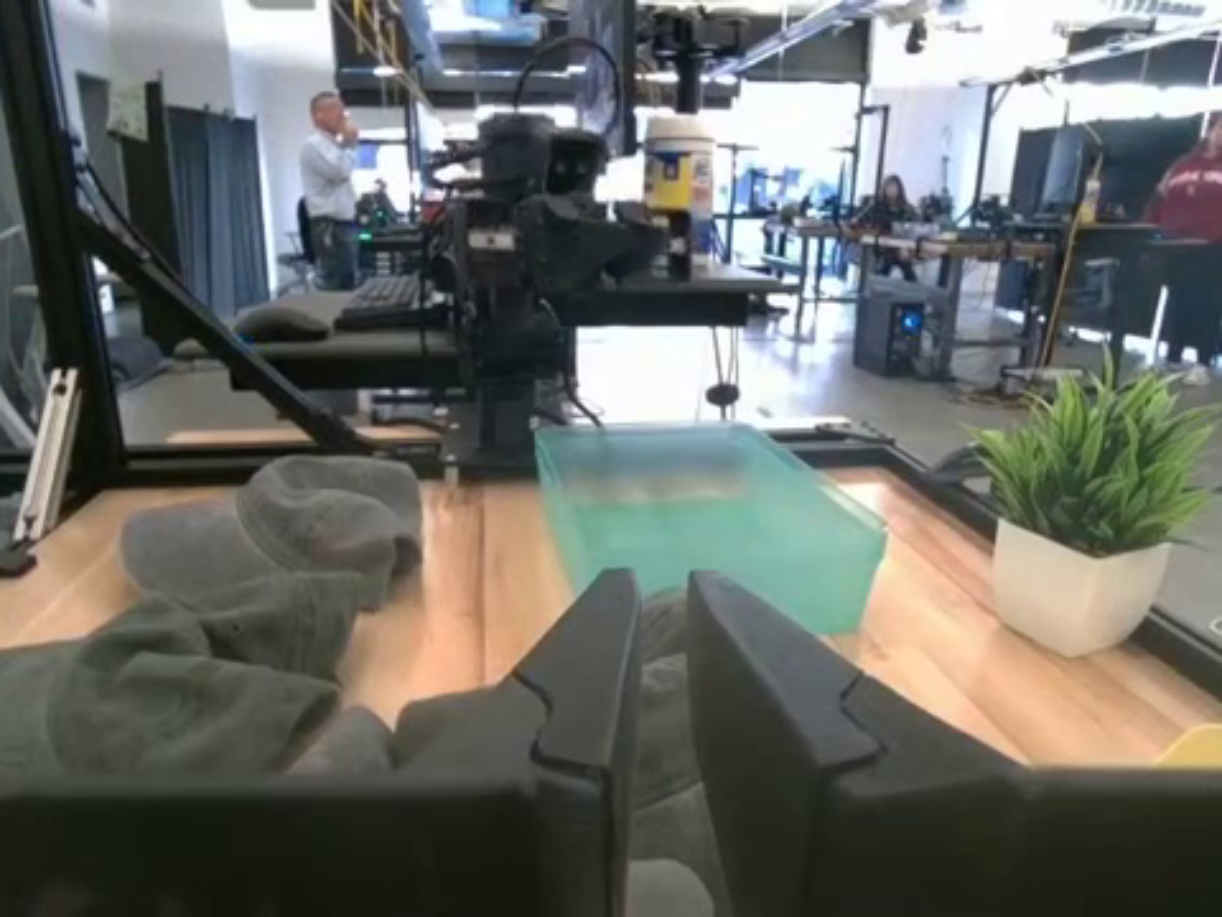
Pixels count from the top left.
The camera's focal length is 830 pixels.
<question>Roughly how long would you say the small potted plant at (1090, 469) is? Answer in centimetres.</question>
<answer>16.5 centimeters</answer>
